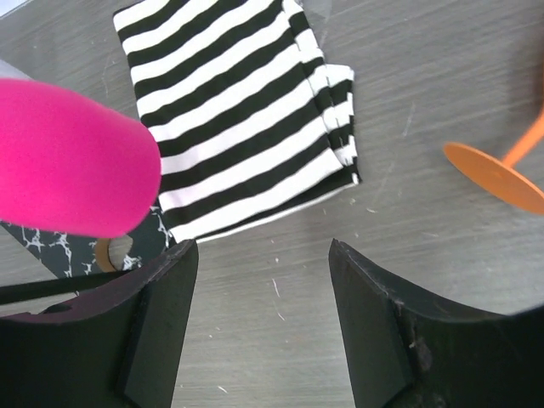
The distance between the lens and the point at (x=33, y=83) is 15.5 cm.
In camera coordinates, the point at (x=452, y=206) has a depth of 25.9 cm.
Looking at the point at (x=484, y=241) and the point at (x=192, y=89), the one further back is the point at (x=192, y=89).
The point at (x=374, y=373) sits 9.1 cm from the camera.
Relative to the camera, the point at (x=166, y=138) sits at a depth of 34.8 cm.
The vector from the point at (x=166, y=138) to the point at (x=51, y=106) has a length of 19.7 cm.
